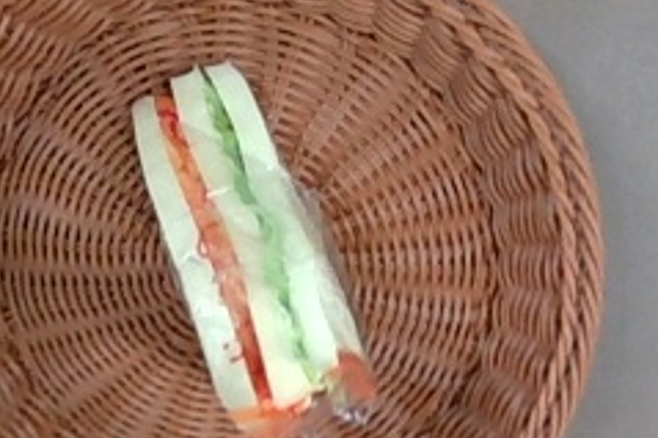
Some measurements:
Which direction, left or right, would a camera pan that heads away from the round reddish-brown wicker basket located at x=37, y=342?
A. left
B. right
B. right

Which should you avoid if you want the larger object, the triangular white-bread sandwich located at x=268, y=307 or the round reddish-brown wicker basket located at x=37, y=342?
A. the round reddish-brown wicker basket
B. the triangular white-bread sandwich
B. the triangular white-bread sandwich

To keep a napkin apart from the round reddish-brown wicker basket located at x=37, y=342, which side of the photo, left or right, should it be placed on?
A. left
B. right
B. right

